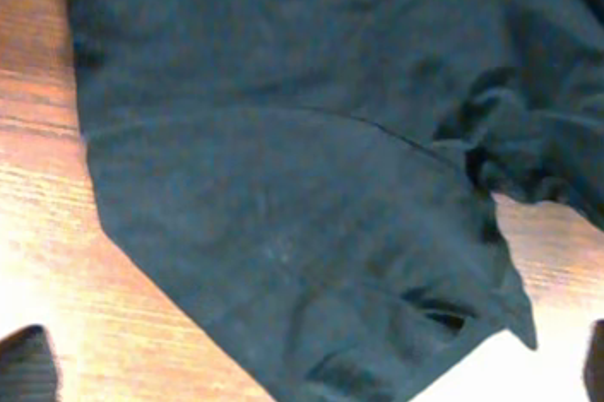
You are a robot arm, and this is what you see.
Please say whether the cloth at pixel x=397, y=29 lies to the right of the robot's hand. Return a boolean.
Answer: True
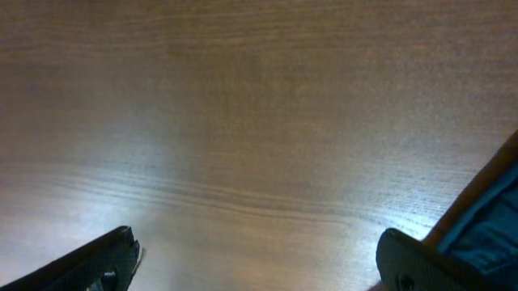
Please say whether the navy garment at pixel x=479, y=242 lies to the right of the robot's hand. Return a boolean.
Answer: True
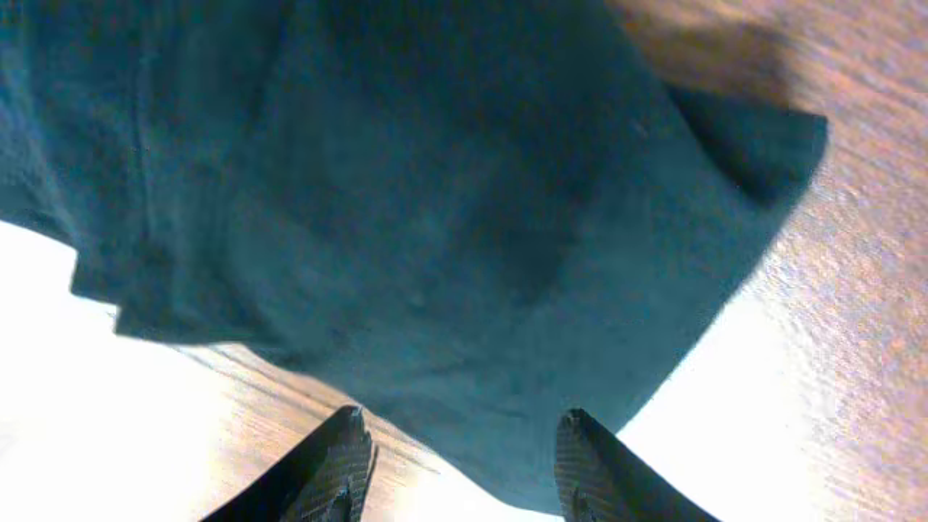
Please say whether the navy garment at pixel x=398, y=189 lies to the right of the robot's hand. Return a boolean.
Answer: False
